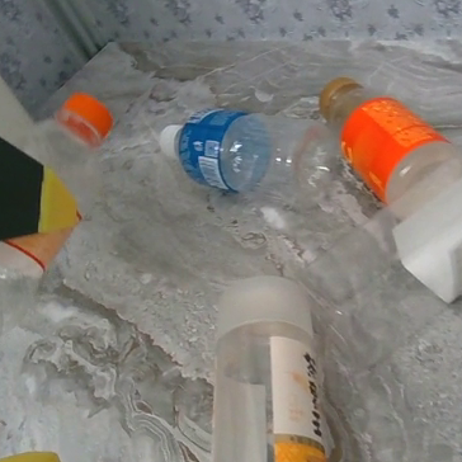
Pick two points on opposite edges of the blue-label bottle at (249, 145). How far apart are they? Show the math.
Real size ≈ 5.6 cm
Edge pixels: (249, 114), (249, 188)
Size in the image = 188 − 114 = 74 px
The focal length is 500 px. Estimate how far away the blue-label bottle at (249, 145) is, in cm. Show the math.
Distance from the camera = focal length × real size / size in the image = 500 × 5.6 / 74 = 37.8 cm
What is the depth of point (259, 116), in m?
0.38
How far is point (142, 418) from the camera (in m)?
0.33
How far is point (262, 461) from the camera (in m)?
0.23
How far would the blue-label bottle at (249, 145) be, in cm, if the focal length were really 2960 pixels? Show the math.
Distance from the camera = focal length × real size / size in the image = 2960 × 5.6 / 74 = 224.0 cm
